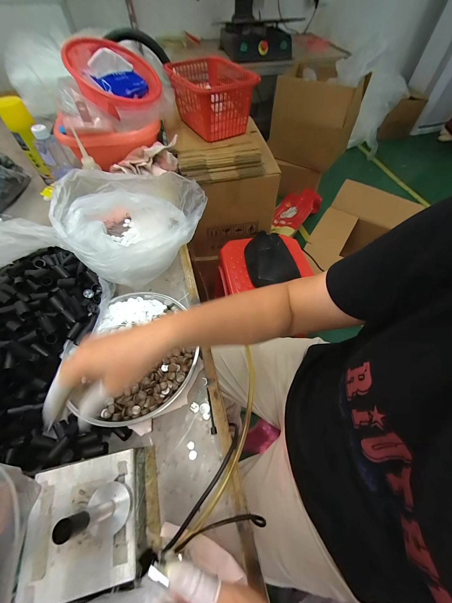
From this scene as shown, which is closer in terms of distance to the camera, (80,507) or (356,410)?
(356,410)

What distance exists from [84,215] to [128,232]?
0.132 metres

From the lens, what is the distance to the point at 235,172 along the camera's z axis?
0.700m

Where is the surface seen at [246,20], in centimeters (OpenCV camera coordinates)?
(10.6, -143.2, 118.7)

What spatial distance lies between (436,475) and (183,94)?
3.399ft

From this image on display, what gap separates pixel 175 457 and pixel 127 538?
0.096 m

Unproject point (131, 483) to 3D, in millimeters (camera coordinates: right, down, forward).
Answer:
(-119, 228, 293)

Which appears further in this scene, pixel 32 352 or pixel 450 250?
pixel 32 352

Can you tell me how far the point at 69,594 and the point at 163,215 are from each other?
0.584 meters

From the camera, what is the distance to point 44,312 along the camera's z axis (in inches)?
15.70

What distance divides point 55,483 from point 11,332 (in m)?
0.235

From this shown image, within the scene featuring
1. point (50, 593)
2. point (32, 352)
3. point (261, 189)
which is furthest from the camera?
point (261, 189)

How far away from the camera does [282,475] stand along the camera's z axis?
39.9 centimetres

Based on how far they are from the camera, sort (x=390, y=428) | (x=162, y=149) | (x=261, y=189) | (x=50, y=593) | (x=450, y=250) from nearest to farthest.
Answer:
(x=450, y=250) < (x=390, y=428) < (x=50, y=593) < (x=162, y=149) < (x=261, y=189)

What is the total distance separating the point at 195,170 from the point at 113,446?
680mm

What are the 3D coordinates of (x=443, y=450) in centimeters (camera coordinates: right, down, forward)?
(17.6, 12.0, 18.9)

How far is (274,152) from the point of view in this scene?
1417mm

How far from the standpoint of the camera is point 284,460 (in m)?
0.418

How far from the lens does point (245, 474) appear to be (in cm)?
43.2

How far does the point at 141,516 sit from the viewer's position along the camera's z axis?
0.305 m

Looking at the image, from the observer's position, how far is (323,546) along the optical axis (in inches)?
13.04

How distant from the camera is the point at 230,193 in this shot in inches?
29.65

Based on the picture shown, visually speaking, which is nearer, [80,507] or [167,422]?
[80,507]
